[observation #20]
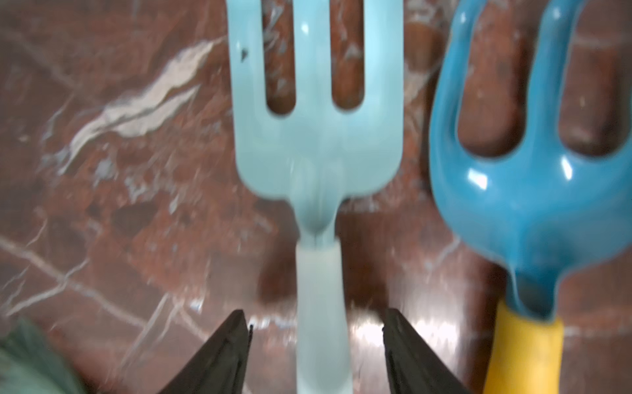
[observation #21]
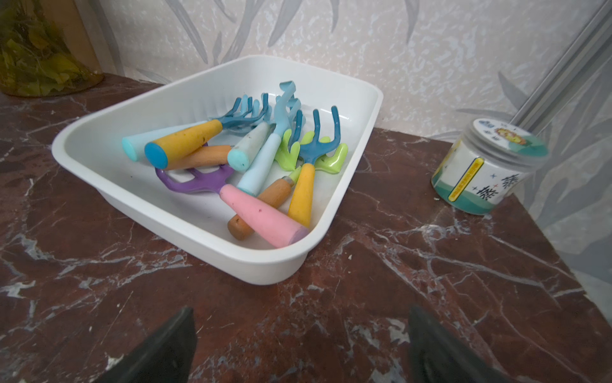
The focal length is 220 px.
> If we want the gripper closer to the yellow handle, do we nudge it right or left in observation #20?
right
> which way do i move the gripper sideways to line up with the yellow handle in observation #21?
left
